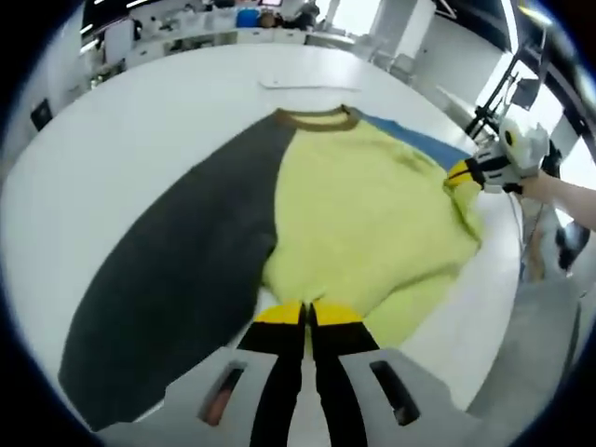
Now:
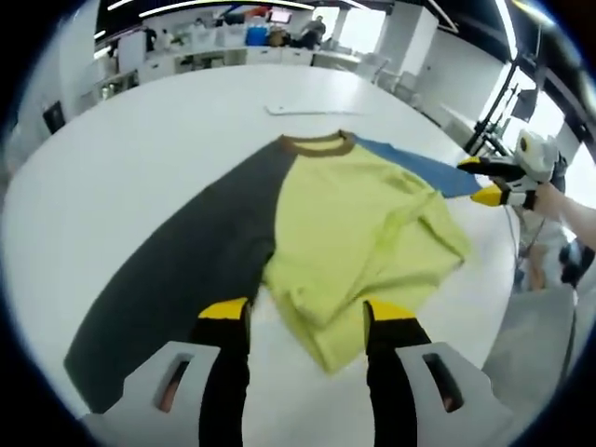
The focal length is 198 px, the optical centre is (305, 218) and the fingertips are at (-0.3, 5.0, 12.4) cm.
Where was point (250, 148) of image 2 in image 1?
[244, 122]
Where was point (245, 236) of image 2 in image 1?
[241, 220]
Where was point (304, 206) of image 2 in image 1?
[309, 186]
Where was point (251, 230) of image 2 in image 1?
[248, 215]
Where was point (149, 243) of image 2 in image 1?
[135, 230]
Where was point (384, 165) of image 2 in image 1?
[392, 142]
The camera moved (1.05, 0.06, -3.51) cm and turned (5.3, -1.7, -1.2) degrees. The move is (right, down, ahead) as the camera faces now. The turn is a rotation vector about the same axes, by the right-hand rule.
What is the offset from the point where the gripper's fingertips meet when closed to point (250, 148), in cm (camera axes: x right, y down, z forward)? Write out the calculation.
Same point in image 1: (244, 122)
Lens distortion: too large to triangulate
Estimated depth ≈ 27.9 cm
Right of the camera ≈ -8.3 cm
Down from the camera ≈ -10.6 cm
Offset = (right, down, depth) - fingertips = (-8.3, -10.6, 27.9) - (-0.3, 5.0, 12.4) = (-8.0, -15.6, 15.5) cm
If I closed now, would that point be between the fingertips? no
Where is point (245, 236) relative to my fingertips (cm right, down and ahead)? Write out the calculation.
Same point in image 1: (241, 220)
Lens distortion: small
Corrected for the turn = (241, 220) rotated by (-5.3, 1.7, 1.2) degrees = (247, 237)
Disparity in x = 247 - 245 = 2 px, too small to triangulate
Estimated depth ≈ 18.7 cm
Right of the camera ≈ -5.9 cm
Down from the camera ≈ 1.7 cm
Offset = (right, down, depth) - fingertips = (-5.9, 1.7, 18.7) - (-0.3, 5.0, 12.4) = (-5.6, -3.3, 6.3) cm
If I closed now, would that point be between the fingertips? no
